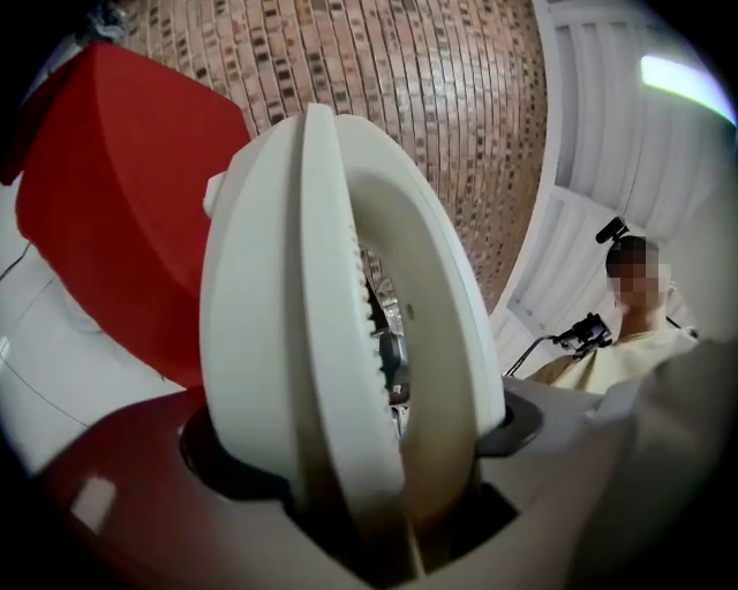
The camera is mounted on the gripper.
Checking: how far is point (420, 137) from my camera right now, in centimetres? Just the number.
66.3

